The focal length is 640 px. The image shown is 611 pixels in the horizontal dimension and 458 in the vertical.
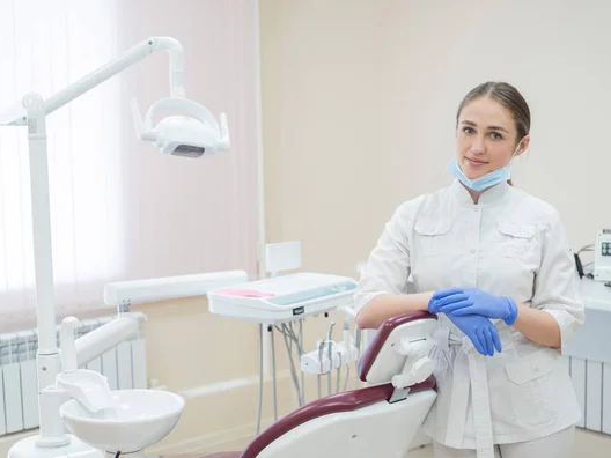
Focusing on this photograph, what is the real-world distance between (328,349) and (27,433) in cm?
139

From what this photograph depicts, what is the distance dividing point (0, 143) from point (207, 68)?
1.03 meters

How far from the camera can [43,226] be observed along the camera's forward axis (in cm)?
167

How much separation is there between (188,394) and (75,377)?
162cm

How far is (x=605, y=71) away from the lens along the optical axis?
263 centimetres

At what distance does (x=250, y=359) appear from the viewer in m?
3.39

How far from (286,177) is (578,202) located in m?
1.45

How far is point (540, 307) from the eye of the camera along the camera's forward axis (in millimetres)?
1389

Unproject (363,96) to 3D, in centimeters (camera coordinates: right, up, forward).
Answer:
(33, 74, 356)

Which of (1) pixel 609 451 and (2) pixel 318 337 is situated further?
(2) pixel 318 337

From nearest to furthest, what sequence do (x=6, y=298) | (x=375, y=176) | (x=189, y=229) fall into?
1. (x=6, y=298)
2. (x=189, y=229)
3. (x=375, y=176)

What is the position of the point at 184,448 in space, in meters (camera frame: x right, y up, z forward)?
(-0.58, -1.06, 3.05)

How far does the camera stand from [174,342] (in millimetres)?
3099

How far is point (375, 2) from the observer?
356 centimetres

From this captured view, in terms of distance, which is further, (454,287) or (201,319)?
(201,319)

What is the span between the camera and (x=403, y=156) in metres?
3.51

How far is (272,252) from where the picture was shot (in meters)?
2.28

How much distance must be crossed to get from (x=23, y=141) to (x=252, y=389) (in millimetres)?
1658

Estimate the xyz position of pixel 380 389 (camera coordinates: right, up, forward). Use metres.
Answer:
(0.15, -0.32, 1.28)

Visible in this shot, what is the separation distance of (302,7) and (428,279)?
2360 mm

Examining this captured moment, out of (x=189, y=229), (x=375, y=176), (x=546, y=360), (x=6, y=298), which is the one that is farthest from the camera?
(x=375, y=176)

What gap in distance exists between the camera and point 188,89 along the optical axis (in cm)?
301
